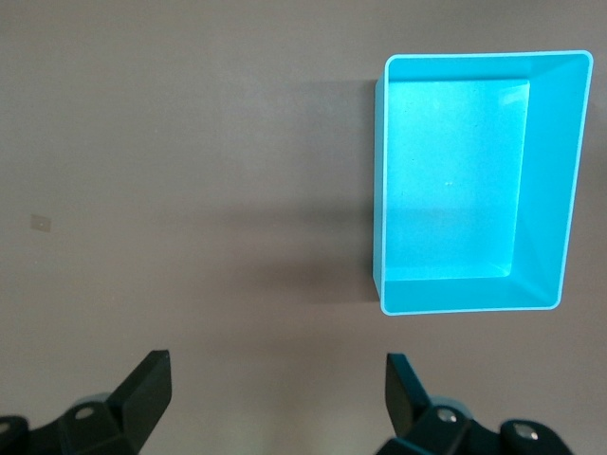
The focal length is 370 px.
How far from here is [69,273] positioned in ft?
1.85

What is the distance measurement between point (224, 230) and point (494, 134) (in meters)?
0.42

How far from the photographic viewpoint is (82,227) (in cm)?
55.0

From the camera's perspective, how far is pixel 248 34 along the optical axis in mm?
497

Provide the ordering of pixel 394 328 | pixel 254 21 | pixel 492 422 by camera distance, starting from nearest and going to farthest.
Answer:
pixel 254 21 < pixel 394 328 < pixel 492 422

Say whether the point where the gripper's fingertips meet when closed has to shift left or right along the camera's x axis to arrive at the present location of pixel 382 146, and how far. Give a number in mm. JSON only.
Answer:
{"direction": "right", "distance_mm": 106}

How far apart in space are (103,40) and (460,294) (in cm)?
60.8

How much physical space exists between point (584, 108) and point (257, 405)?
0.63 m

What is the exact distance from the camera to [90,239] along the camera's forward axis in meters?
0.55

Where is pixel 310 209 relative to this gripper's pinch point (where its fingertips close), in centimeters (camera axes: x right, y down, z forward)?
(1.8, -9.0, 38.6)

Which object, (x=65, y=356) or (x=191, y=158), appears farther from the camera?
(x=65, y=356)

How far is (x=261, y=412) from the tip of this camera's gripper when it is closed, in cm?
53.0

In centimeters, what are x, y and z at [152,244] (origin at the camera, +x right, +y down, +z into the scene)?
(-23.4, 2.3, 55.7)

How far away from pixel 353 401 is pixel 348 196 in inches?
13.80

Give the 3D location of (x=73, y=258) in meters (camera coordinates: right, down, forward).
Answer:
(-0.357, 0.045, 0.560)

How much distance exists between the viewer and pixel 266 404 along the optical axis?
621 millimetres

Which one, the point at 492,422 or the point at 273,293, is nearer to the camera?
the point at 273,293

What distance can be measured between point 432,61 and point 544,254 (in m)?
0.30

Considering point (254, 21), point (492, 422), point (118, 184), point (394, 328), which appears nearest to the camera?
point (254, 21)

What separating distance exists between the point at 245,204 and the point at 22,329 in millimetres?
417

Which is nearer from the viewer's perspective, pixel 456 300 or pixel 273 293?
pixel 456 300

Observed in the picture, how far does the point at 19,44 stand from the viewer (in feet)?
1.62

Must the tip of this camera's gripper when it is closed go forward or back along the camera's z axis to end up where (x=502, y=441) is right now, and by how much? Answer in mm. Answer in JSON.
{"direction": "back", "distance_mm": 67}

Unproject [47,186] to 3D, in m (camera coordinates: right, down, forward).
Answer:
(-0.380, -0.063, 0.535)

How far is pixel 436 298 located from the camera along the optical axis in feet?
1.69

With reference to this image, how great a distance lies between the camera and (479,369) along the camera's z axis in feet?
2.01

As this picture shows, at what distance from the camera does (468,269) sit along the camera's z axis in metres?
0.57
